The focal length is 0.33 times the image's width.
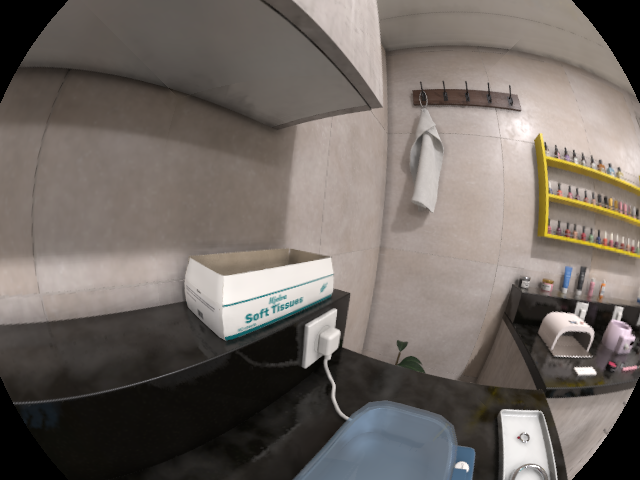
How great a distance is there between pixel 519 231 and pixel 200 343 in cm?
112.6

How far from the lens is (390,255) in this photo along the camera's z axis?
1.000 meters

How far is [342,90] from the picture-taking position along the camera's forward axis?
22.6cm

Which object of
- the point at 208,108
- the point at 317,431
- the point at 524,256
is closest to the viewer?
the point at 317,431

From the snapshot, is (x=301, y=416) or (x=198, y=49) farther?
(x=301, y=416)

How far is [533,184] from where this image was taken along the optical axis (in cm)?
57.3

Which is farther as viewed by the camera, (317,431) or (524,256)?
(524,256)

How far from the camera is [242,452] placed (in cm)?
14.4

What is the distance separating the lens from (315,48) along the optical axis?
14.9 centimetres

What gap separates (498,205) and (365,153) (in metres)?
0.653

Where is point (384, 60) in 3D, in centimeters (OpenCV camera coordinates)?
(39.1, -108.7, 89.8)

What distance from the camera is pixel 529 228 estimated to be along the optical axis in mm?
602

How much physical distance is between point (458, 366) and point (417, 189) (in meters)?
0.918

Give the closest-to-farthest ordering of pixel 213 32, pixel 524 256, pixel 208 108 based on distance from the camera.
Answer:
1. pixel 213 32
2. pixel 208 108
3. pixel 524 256

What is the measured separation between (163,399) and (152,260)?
0.605 ft

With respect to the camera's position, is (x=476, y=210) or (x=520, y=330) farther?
(x=476, y=210)

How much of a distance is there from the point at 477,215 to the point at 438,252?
257mm

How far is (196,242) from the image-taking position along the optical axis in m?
0.282

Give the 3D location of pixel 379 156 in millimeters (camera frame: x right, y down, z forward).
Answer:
(275, -385, 889)

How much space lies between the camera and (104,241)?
162mm

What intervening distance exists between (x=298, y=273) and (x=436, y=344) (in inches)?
37.98

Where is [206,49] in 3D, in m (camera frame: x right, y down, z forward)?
(-0.120, -0.202, 0.132)

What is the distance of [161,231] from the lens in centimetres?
23.2
